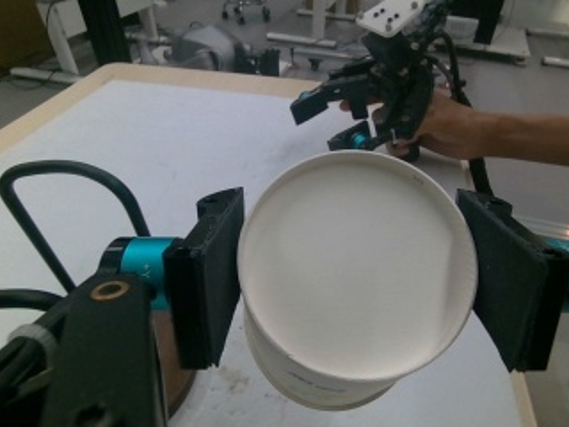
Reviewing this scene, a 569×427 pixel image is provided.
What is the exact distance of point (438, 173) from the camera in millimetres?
416

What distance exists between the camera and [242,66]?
1.994 metres

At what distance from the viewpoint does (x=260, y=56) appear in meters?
2.018

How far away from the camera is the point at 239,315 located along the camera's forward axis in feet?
0.923

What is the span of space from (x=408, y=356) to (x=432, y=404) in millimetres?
188

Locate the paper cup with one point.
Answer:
(358,267)

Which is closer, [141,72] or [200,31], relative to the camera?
[141,72]

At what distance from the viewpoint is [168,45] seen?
2.443 metres

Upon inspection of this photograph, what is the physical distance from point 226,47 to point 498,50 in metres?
2.221

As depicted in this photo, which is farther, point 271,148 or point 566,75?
point 566,75

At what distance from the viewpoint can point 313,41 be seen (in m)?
2.728

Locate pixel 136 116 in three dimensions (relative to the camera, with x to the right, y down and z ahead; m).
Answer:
(-0.191, -0.126, 0.515)

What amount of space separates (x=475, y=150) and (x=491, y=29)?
3.082 meters

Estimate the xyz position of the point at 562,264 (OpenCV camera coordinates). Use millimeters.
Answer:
(51, 9, 67)

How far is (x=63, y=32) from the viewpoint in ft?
6.359

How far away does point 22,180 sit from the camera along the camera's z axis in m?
0.406

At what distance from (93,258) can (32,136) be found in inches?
9.48

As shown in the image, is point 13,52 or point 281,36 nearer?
point 13,52
